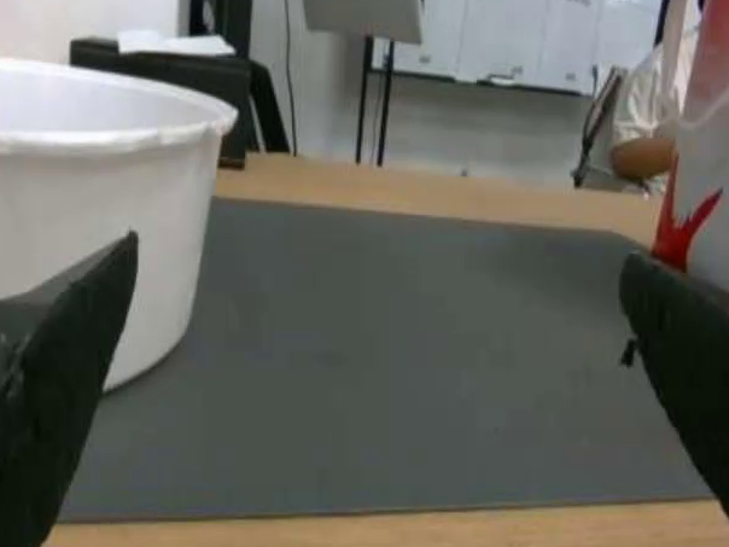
distance from camera to the surface at (x=639, y=173) ... 198 cm.
Euclidean the surface at (x=42, y=13)–the surface at (x=378, y=104) ... 235 cm.
line length the surface at (x=30, y=441) to the surface at (x=542, y=500) ... 22 cm.
3D dist the surface at (x=484, y=307) to the surface at (x=639, y=173) ... 177 cm.
camera depth of the surface at (x=42, y=13) ... 70 cm.
the surface at (x=484, y=307) distance to camera ... 43 cm.
the surface at (x=378, y=104) z-depth ... 296 cm.
the surface at (x=542, y=500) farther than the surface at (x=30, y=441) by ... 18 cm.
